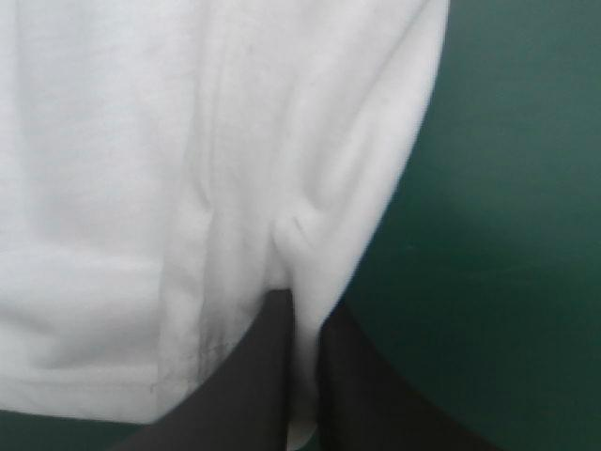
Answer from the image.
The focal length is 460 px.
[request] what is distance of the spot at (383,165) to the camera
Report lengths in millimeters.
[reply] 102 mm
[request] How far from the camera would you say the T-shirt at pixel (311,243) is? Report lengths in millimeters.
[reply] 107 mm
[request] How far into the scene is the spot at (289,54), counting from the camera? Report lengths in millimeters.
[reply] 105 mm
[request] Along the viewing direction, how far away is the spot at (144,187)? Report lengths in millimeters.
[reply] 117 mm
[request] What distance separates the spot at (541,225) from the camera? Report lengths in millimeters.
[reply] 106 mm
